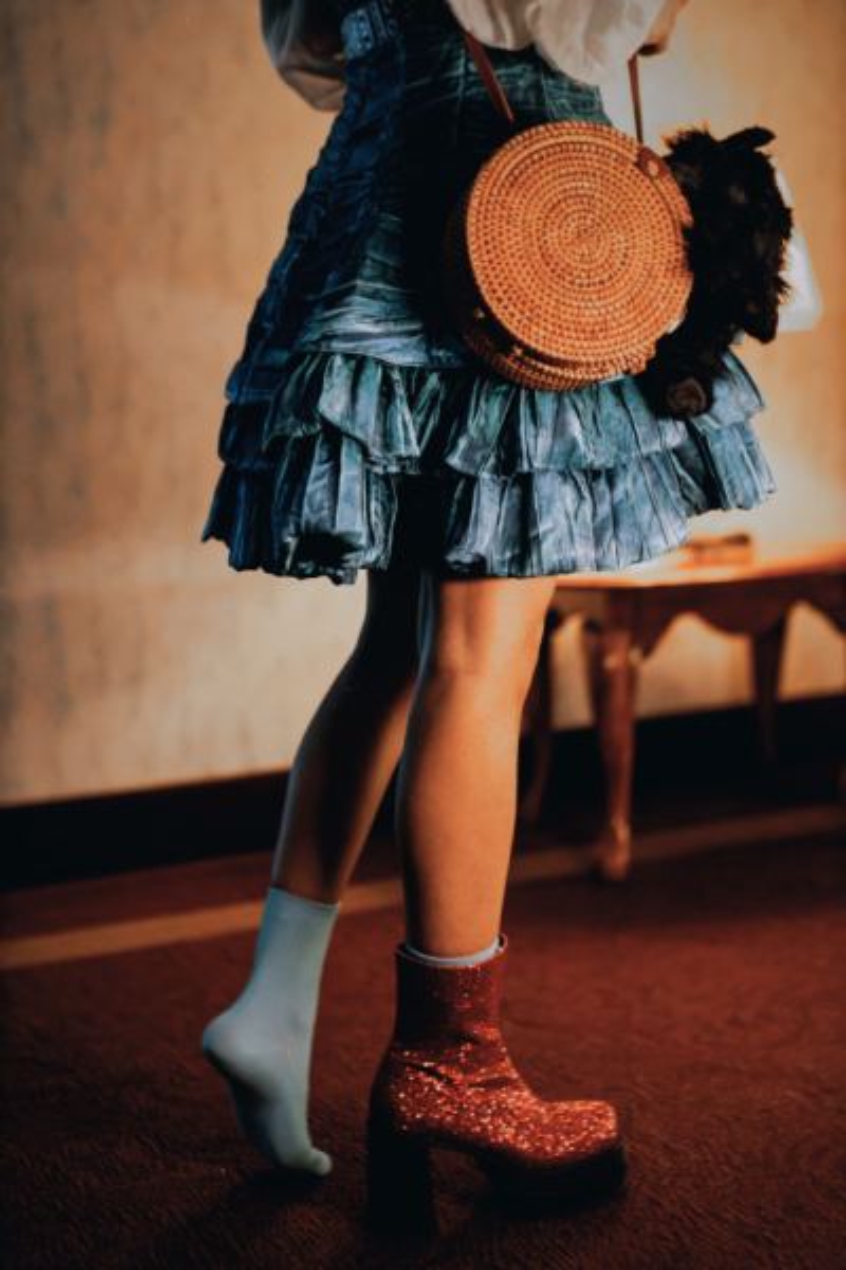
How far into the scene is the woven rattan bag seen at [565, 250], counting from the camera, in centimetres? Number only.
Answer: 151.1
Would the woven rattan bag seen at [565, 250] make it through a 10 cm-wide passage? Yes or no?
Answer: No.
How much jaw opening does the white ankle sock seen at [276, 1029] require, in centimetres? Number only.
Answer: 9.0
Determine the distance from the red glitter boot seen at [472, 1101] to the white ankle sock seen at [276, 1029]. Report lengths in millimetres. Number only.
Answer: 183
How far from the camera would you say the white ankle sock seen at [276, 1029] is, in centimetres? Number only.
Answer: 166.0
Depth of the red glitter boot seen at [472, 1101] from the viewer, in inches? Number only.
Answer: 63.4
